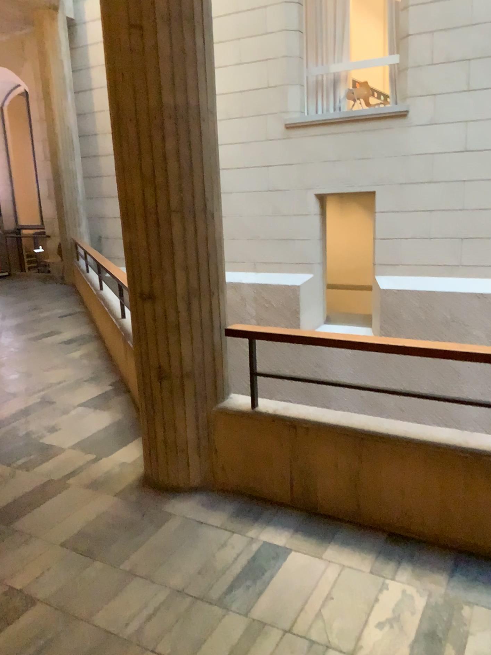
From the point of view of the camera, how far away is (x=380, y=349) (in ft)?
8.44

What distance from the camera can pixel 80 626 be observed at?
2162mm

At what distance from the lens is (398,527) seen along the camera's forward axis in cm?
266

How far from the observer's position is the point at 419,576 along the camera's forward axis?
2.36 meters

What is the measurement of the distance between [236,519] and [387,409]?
943 mm

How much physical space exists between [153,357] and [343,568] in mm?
1397

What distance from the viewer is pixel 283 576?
239 cm

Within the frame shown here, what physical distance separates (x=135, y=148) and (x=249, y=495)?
6.24ft

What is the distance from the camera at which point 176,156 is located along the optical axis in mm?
2676

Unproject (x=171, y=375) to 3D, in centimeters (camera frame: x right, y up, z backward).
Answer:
(-39, -26, -296)

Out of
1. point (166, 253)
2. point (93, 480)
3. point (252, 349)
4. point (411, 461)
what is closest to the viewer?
point (411, 461)

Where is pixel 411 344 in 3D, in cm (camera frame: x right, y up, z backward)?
(75, -8, -250)

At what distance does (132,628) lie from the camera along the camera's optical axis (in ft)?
7.03

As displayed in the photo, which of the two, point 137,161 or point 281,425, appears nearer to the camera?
point 137,161

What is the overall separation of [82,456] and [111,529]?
0.87 m

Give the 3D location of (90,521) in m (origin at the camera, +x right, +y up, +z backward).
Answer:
(-0.79, -0.99, -2.84)

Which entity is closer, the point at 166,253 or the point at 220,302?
the point at 166,253

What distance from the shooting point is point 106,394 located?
15.0 ft

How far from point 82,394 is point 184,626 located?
8.95 feet

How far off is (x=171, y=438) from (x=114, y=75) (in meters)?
1.86

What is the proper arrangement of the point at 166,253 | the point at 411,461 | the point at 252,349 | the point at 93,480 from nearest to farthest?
the point at 411,461 < the point at 166,253 < the point at 252,349 < the point at 93,480

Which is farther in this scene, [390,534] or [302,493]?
[302,493]

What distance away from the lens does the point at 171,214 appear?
2.73 metres
